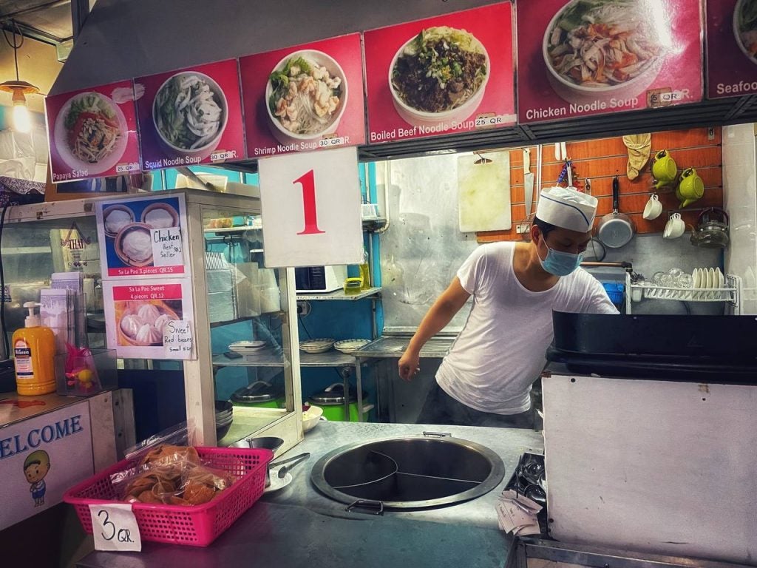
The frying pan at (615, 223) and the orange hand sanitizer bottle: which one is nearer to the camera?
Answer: The closer one is the orange hand sanitizer bottle.
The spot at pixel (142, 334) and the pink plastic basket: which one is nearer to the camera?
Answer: The closer one is the pink plastic basket.
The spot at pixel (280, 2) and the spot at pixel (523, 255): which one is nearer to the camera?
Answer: The closer one is the spot at pixel (280, 2).
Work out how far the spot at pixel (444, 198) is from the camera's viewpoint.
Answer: 3.63 m from the camera.
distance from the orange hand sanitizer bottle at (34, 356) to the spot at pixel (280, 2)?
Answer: ~0.94 m
